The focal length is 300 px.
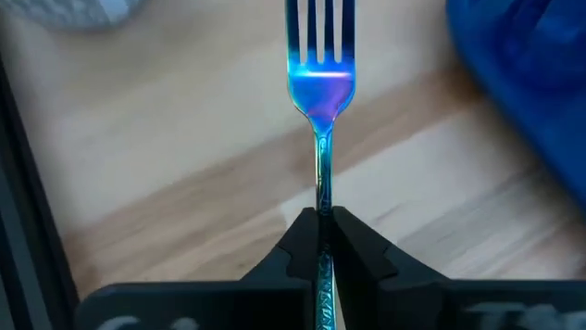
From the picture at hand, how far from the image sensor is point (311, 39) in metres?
0.11

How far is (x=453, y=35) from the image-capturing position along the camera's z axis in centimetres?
17.8

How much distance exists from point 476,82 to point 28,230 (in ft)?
0.86

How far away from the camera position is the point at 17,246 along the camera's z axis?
0.468 ft

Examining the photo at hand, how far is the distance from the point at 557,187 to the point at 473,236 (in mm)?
60

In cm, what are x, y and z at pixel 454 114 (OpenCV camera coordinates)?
(9.7, -3.0, 17.9)

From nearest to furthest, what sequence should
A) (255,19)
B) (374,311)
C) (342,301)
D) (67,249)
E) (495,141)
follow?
(374,311) → (342,301) → (67,249) → (495,141) → (255,19)

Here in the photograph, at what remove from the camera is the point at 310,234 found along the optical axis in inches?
3.21

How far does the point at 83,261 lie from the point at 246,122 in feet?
0.36

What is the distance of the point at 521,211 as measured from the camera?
0.536ft

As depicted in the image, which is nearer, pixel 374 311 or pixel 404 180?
pixel 374 311

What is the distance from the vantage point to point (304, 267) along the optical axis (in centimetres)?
6.3

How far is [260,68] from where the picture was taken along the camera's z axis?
0.609 feet

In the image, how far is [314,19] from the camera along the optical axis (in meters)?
0.11

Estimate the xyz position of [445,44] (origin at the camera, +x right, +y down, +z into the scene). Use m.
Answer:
(0.099, -0.078, 0.194)

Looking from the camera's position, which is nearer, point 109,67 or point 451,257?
point 451,257

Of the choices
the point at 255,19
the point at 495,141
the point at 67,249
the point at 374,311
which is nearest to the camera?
the point at 374,311

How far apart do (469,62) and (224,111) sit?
0.14 meters

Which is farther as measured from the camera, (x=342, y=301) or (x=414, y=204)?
(x=414, y=204)

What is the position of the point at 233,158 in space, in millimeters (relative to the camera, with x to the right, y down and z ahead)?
(-33, -4, 168)

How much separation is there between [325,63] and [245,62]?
0.09m

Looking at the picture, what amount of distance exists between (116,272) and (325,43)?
5.75 inches

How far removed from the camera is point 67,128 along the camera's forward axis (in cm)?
17.1
